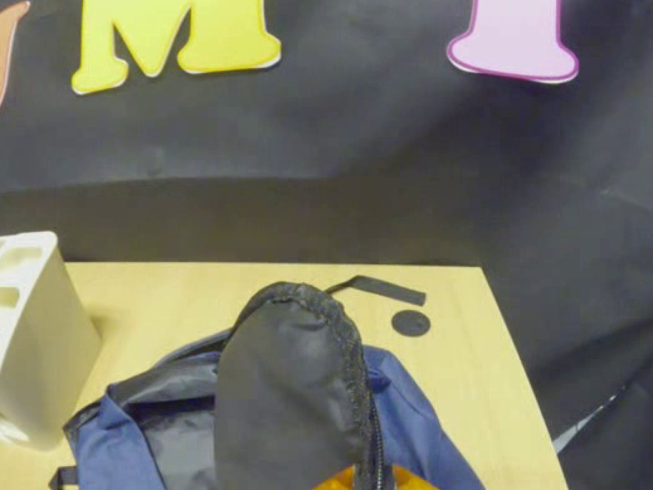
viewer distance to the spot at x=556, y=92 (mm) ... 453
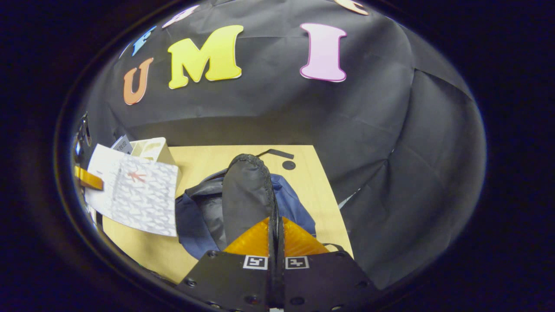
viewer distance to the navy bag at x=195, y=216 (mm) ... 383
